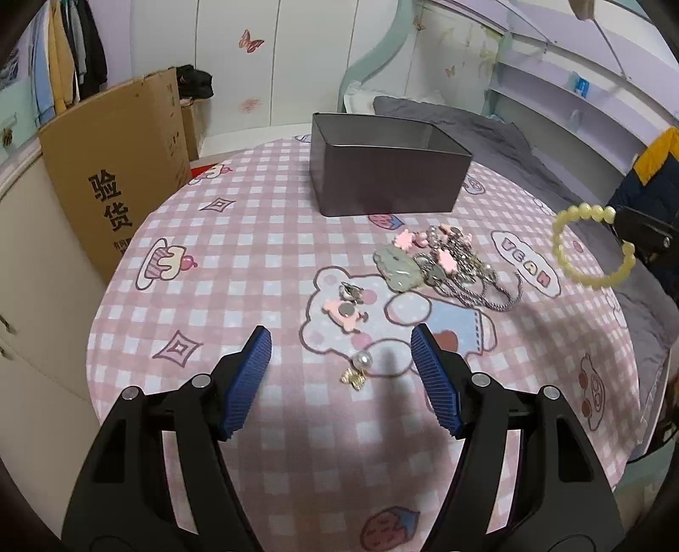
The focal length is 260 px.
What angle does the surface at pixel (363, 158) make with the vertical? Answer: 0 degrees.
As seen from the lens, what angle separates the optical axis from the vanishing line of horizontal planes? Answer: 50 degrees.
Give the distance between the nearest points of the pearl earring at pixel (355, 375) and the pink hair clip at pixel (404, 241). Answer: 9.2 centimetres.
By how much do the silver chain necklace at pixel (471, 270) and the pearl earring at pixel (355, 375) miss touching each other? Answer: 7.5 centimetres.
